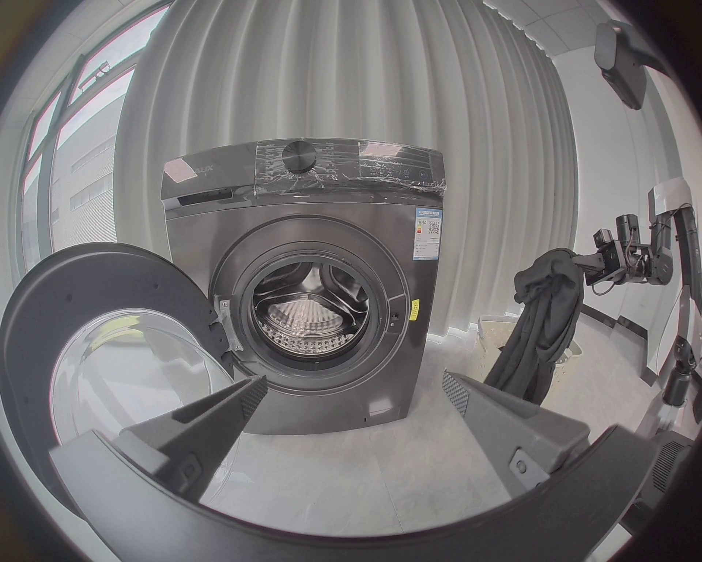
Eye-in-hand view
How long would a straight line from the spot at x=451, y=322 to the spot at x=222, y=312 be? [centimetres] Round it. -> ~122cm
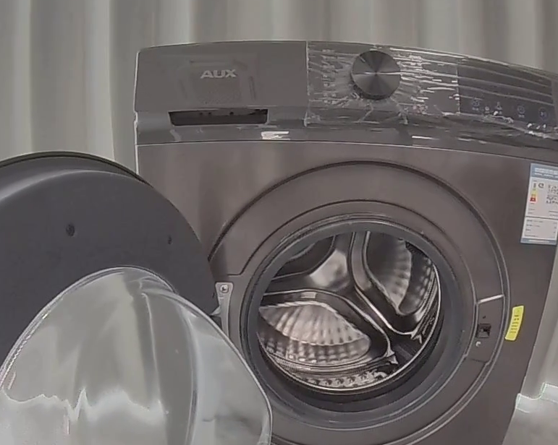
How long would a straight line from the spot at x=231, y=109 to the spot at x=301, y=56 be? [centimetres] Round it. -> ~11cm
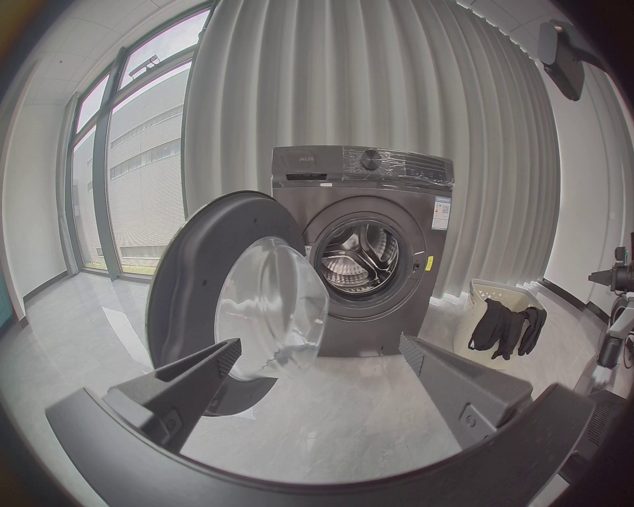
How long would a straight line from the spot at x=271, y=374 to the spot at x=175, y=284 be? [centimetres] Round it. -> ~20cm
